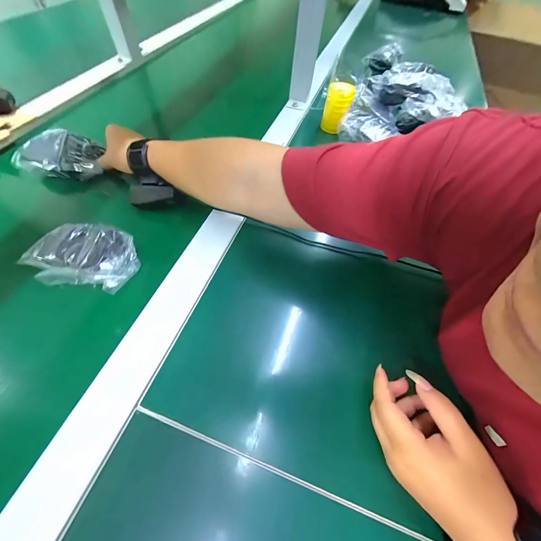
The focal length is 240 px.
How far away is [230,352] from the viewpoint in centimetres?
56.4

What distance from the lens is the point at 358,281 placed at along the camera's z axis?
36.0cm

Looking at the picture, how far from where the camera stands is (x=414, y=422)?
23.2 centimetres

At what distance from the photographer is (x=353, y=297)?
37.7cm

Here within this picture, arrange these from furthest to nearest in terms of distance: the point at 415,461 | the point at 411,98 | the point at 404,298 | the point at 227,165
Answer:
the point at 411,98 → the point at 404,298 → the point at 227,165 → the point at 415,461

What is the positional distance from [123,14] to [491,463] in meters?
0.950

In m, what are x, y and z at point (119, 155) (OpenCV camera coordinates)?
(-0.219, -0.166, 0.350)

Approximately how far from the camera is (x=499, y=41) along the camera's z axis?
851 millimetres

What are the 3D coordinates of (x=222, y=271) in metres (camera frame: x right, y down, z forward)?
(-0.111, 0.002, 0.560)

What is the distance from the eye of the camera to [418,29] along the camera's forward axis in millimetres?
890

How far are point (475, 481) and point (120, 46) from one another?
965 mm

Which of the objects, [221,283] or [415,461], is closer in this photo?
[415,461]

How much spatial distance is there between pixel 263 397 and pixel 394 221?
18.03 inches

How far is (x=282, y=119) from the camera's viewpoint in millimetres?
522

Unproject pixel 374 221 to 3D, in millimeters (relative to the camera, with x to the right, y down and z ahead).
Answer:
(90, -43, 210)

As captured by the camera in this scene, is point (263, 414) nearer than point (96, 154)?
No

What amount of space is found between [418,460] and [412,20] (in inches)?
53.02

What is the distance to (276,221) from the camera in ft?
0.924

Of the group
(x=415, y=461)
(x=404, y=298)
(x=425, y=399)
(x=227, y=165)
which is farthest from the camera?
(x=404, y=298)

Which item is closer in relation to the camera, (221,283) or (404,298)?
(404,298)

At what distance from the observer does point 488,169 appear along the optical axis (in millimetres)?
148

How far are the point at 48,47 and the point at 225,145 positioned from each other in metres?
1.391

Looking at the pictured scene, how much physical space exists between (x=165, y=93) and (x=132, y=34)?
134mm
